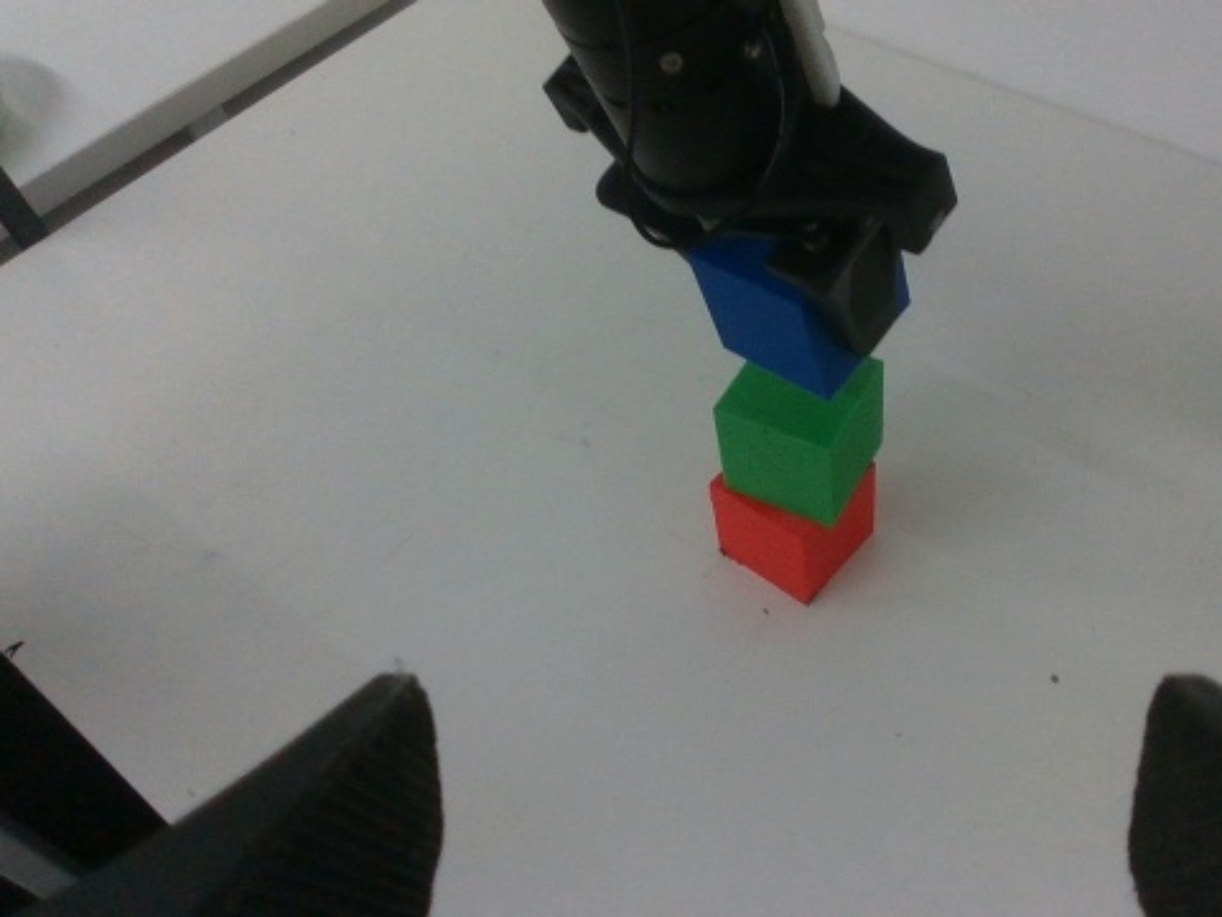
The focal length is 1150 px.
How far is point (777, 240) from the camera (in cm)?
33.7
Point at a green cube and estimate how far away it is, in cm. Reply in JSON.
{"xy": [800, 441], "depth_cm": 42.2}
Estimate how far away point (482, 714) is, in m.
0.476
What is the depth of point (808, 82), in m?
0.305
